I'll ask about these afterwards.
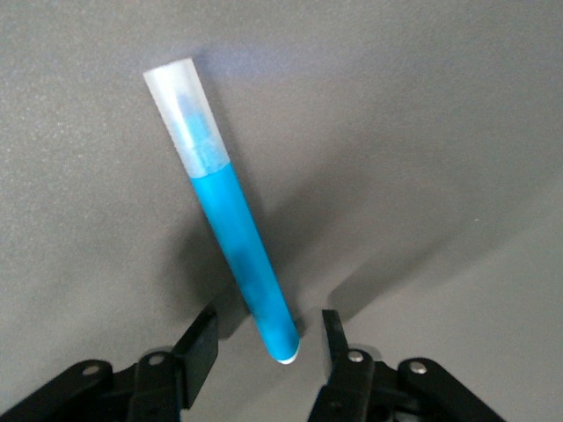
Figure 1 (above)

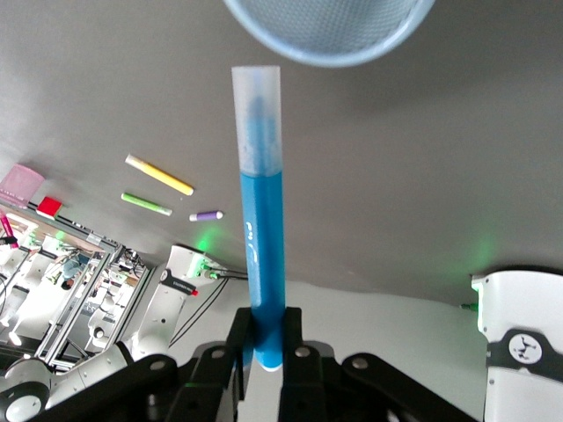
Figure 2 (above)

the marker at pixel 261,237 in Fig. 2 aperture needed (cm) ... 1.6
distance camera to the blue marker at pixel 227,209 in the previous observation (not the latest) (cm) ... 12.0
